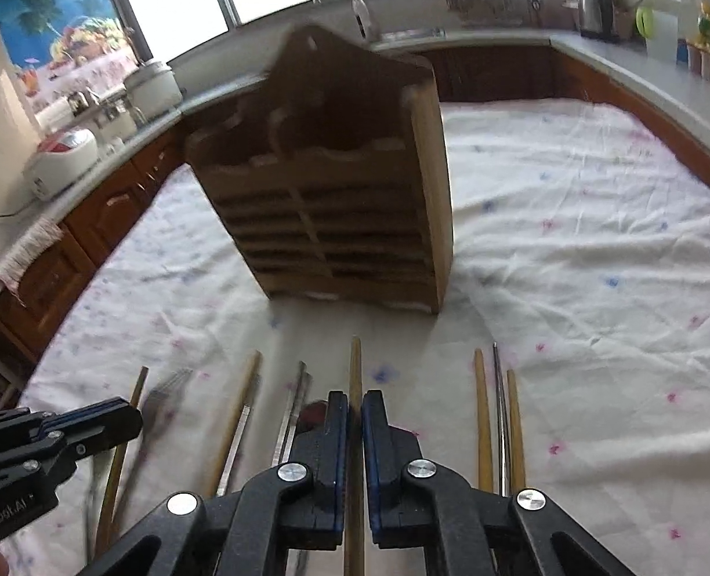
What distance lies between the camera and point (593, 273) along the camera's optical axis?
0.21m

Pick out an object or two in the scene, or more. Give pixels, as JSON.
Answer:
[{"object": "wooden chopstick", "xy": [356, 369]}]

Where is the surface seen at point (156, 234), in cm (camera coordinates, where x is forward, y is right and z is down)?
(45.3, -28.4, -8.1)

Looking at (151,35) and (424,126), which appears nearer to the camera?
(424,126)

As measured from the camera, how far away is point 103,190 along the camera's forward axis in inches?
37.17

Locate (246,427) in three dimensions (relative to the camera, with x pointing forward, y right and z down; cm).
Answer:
(20.2, -6.7, 8.6)

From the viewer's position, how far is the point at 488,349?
7.87 inches

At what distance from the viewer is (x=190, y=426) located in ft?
0.69

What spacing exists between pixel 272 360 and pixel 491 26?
152.1 cm

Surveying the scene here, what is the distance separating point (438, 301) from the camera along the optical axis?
22.4cm

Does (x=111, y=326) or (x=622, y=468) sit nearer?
(x=622, y=468)

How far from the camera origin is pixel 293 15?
139.3 centimetres

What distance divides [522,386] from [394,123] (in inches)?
6.71

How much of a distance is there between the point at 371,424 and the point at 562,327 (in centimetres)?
15.7

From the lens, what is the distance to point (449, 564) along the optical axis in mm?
46

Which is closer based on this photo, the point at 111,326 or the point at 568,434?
the point at 568,434

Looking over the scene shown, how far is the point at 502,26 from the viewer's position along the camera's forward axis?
3.526 ft

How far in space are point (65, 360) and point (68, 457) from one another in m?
0.31
